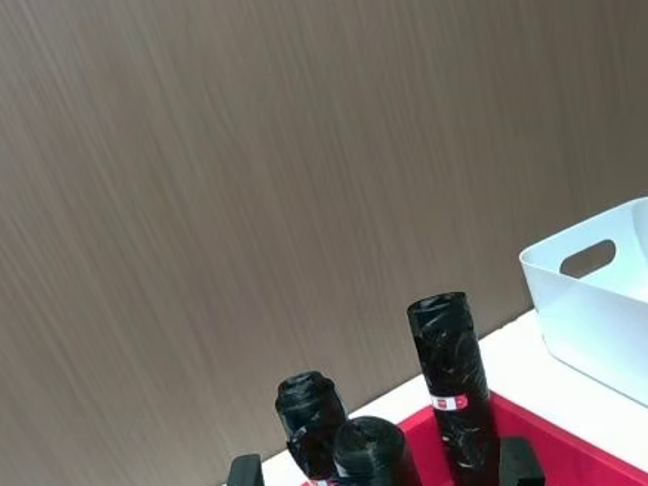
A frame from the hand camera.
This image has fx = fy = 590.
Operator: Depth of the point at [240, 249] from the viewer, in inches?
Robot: 22.1 inches
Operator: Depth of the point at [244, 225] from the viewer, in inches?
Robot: 22.1 inches
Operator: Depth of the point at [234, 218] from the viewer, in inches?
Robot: 21.9 inches
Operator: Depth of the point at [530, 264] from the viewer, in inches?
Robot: 22.0 inches
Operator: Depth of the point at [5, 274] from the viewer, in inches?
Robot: 19.2 inches
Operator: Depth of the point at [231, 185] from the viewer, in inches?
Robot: 21.7 inches
